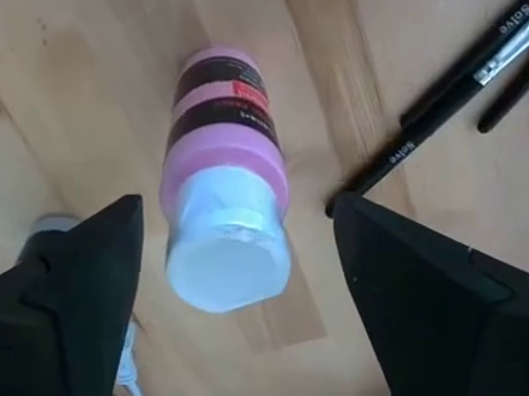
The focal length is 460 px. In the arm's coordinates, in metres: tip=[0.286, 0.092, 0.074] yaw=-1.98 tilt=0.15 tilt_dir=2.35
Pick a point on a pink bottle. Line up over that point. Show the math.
Pink bottle: pixel (226, 198)
Where the gripper would land: (251, 215)
Error right in the picture ≈ -0.006 m
Error up in the picture ≈ 0.012 m
Picture right, in the arm's axes = (cos(yaw), sin(yaw)) = (cos(-1.98), sin(-1.98)) = (-0.398, -0.917)
Picture up, in the arm's axes = (-sin(yaw), cos(yaw)) = (0.917, -0.398)
Move = error right × picture right + error up × picture up = -0.006 × (-0.398, -0.917) + 0.012 × (0.917, -0.398) = (0.013, 0.001) m
Target = tip + move = (0.286, 0.092) + (0.013, 0.001) = (0.299, 0.093) m
Distance to move = √(0.013² + 0.001²) = 0.013 m
Already lined up (within 0.02 m)? 0.013 < 0.02, so yes
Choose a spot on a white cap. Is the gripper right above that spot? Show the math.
White cap: pixel (229, 252)
Where the gripper would land: (251, 215)
Error right in the picture ≈ -0.005 m
Error up in the picture ≈ 0.006 m (measured parallel to the ground, though from here the point appears below the landing spot)
Picture right, in the arm's axes = (cos(yaw), sin(yaw)) = (cos(-1.98), sin(-1.98)) = (-0.398, -0.917)
Picture up, in the arm's axes = (-sin(yaw), cos(yaw)) = (0.917, -0.398)
Move = error right × picture right + error up × picture up = -0.005 × (-0.398, -0.917) + 0.006 × (0.917, -0.398) = (0.007, 0.002) m
Target = tip + move = (0.286, 0.092) + (0.007, 0.002) = (0.293, 0.094) m
Distance to move = √(0.007² + 0.002²) = 0.007 m
Lined up (within 0.02 m)? 0.007 < 0.02, so yes
